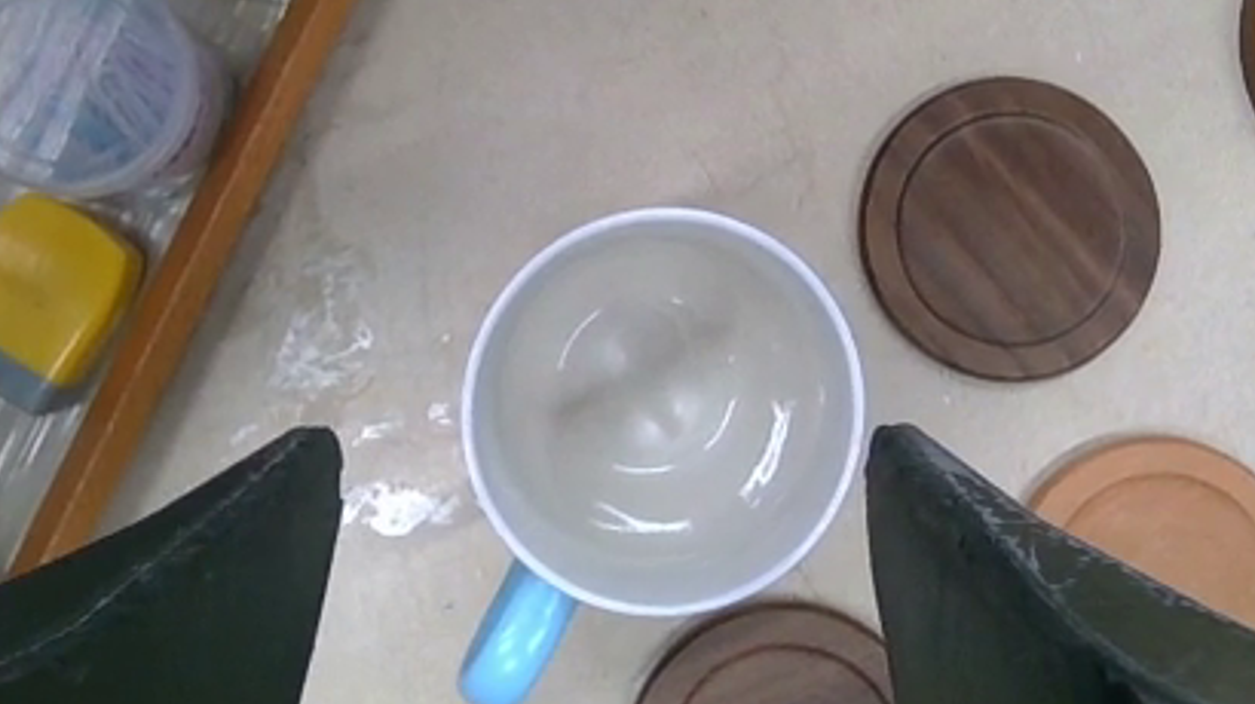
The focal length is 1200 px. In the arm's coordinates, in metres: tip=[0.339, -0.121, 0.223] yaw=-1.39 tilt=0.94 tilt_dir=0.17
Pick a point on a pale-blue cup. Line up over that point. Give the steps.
Pale-blue cup: pixel (659, 408)
Where the gripper would land: (623, 415)
Gap right in the picture ≈ 0.010 m
Gap up in the picture ≈ 0.002 m
Picture right, in the arm's axes = (cos(yaw), sin(yaw)) = (cos(-1.39), sin(-1.39)) = (0.180, -0.984)
Picture up, in the arm's axes = (-sin(yaw), cos(yaw)) = (0.984, 0.180)
Move = gap right × picture right + gap up × picture up = 0.010 × (0.180, -0.984) + 0.002 × (0.984, 0.180) = (0.004, -0.009) m
Target = tip + move = (0.339, -0.121) + (0.004, -0.009) = (0.343, -0.130) m
Distance to move = √(0.004² + (-0.009)²) = 0.010 m
Lined up already (within 0.02 m)? 0.010 < 0.02, so yes
